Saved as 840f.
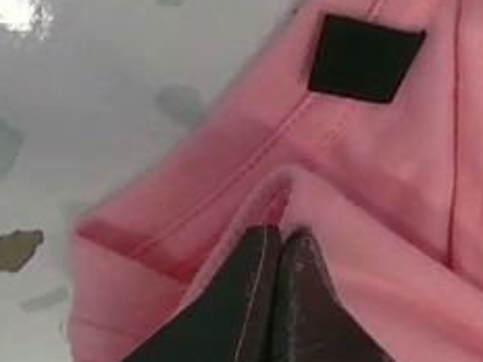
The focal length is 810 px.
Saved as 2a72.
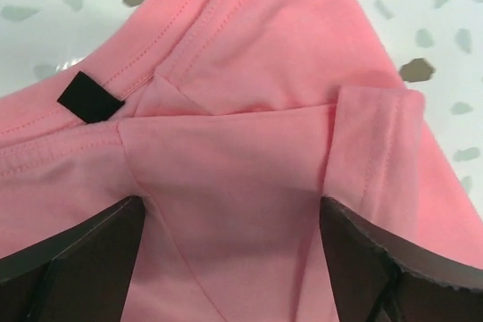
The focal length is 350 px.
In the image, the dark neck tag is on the left.
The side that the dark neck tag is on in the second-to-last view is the right.
